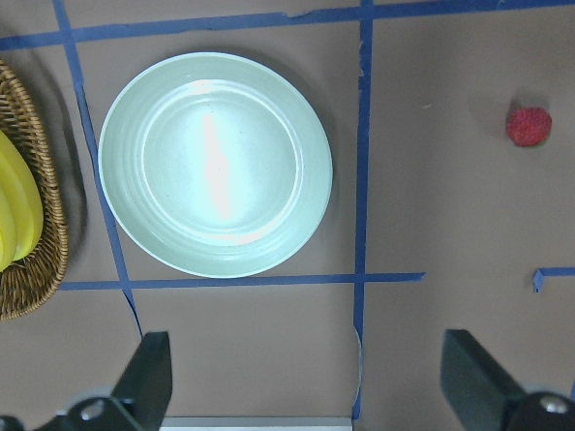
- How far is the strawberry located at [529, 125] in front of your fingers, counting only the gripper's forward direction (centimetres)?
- Still 21.4 cm.
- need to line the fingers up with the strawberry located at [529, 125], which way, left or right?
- That's right.
